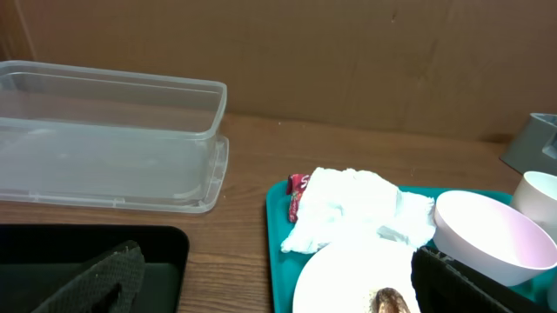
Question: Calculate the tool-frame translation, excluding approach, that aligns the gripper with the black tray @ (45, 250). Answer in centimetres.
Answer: left 20.8, down 11.2

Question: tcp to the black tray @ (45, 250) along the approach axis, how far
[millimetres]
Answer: 116

